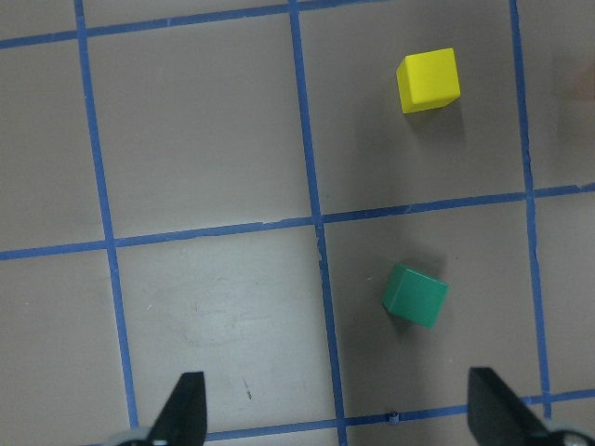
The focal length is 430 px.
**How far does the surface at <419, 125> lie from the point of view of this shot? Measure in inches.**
about 19.1 in

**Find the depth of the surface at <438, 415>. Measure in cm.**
about 50.1 cm

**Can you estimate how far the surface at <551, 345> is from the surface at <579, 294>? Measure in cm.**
about 6.7 cm

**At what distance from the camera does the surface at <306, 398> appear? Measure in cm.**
about 50.0 cm

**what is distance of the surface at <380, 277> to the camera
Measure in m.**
about 0.493 m

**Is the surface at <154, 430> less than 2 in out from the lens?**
no

